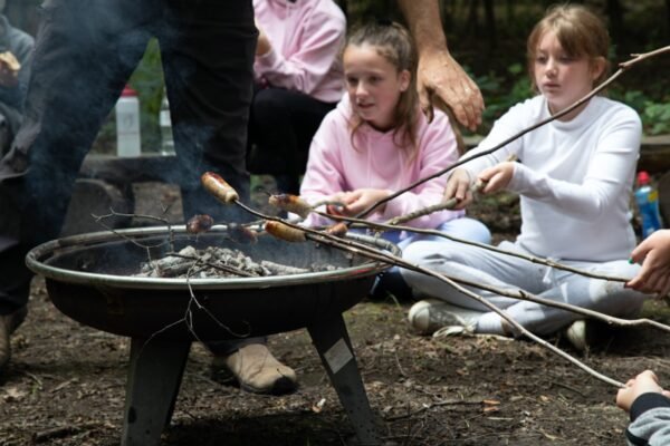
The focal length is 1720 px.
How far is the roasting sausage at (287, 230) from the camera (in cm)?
410.2
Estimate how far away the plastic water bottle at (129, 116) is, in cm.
962.3
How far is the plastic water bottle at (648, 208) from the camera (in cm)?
820.3
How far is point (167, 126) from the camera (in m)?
10.101
